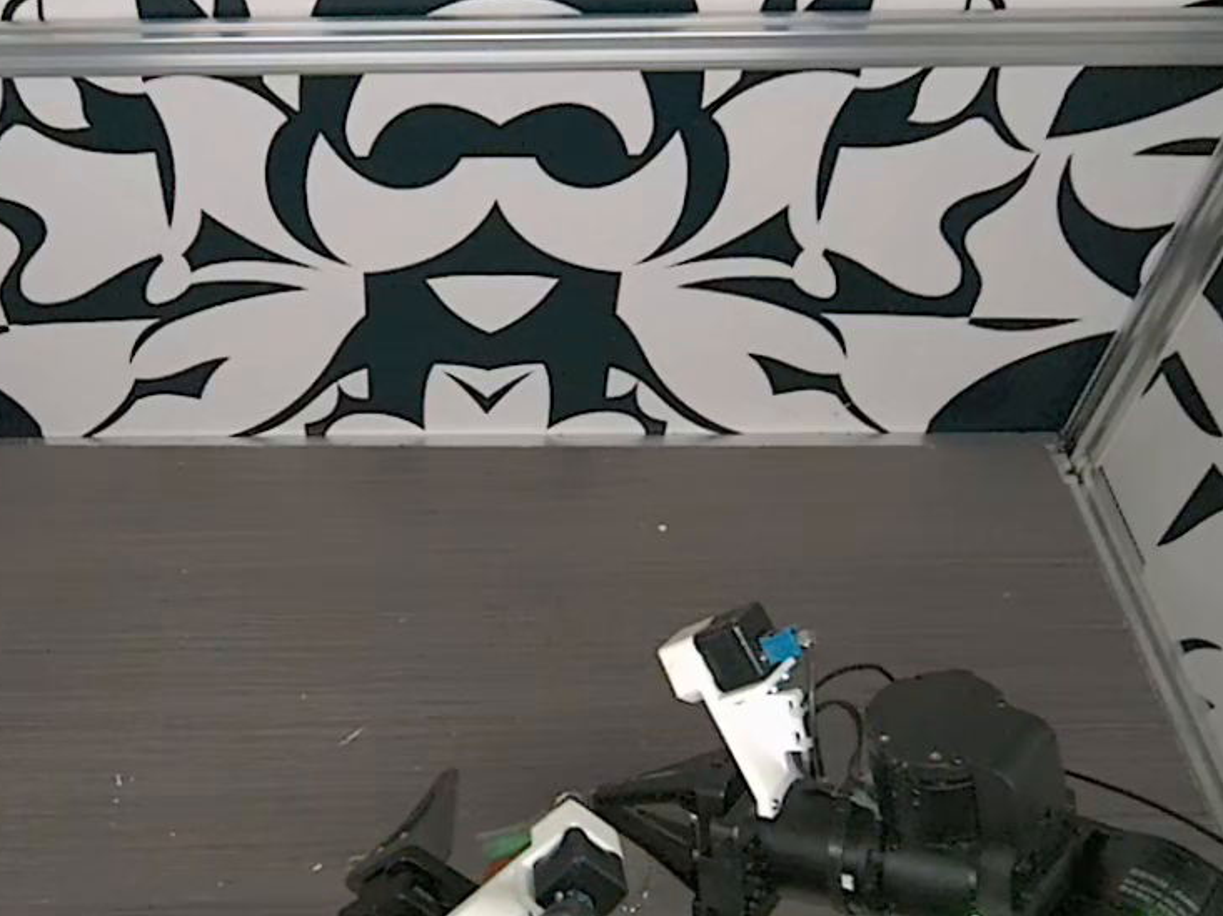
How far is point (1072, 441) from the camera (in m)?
1.260
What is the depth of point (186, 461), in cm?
125.4
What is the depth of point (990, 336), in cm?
120.0
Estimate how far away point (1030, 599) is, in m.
1.127
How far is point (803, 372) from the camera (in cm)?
123.1
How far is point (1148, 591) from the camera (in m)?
1.187
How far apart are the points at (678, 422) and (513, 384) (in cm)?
17.9
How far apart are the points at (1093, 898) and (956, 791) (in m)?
0.069
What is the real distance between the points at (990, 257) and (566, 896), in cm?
84.4
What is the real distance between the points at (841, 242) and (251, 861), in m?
0.731
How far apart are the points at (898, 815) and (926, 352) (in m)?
0.797
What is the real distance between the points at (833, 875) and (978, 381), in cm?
80.9
